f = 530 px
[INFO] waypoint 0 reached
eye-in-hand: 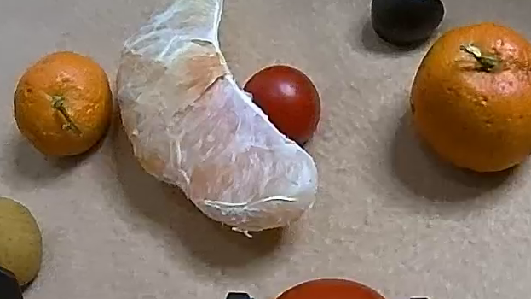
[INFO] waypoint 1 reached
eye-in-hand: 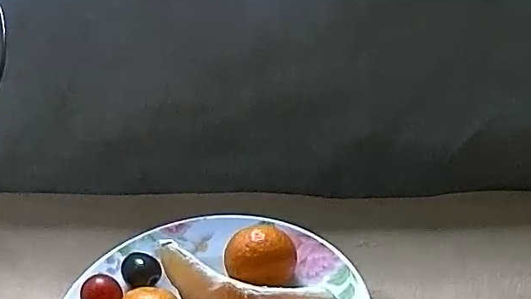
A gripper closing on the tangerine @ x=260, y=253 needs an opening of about 1.6 inches.
